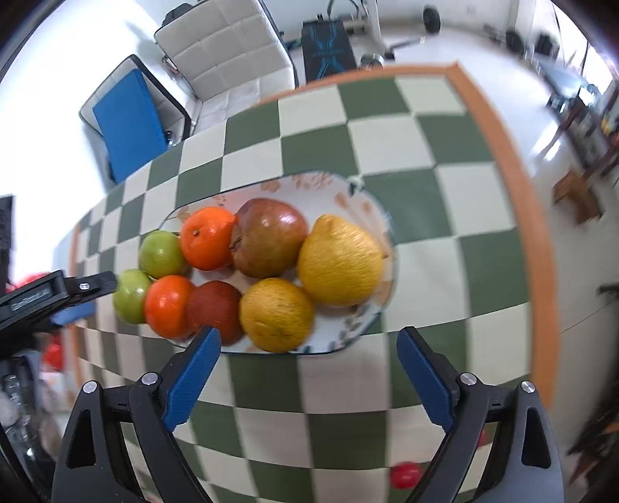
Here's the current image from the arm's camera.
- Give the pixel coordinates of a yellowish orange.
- (277, 314)
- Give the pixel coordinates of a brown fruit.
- (215, 311)
